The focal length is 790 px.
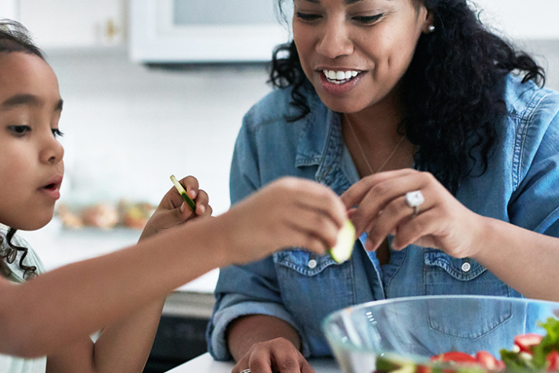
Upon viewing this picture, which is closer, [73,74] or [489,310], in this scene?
[489,310]

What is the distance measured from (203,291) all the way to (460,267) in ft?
4.13

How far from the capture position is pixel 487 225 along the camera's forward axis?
1.06 m

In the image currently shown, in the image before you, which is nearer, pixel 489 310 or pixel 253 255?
pixel 253 255

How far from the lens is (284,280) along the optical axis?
4.63 ft

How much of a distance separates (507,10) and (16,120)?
6.13ft

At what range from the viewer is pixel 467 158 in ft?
4.45

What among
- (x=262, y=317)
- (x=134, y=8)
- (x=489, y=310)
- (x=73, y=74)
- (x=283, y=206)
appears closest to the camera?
(x=283, y=206)

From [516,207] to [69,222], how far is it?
7.05 ft

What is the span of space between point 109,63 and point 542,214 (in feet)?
7.64

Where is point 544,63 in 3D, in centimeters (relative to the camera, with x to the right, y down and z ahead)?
(93, -43, 283)

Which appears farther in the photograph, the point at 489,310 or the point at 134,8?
the point at 134,8

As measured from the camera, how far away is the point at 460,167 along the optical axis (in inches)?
53.1

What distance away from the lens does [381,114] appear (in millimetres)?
1482

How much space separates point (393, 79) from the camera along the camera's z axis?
1.32 meters

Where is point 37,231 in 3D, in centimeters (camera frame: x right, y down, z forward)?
(-91, 17, 294)

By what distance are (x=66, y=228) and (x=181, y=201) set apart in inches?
80.0

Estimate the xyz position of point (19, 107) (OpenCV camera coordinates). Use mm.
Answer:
(-336, -102, 1005)

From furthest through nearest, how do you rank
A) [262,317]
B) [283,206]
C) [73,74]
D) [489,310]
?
1. [73,74]
2. [262,317]
3. [489,310]
4. [283,206]

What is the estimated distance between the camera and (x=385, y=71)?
1288 mm

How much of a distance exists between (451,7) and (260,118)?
1.34 ft

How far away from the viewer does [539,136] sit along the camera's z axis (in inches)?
51.7

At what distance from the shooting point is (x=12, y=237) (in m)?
1.23
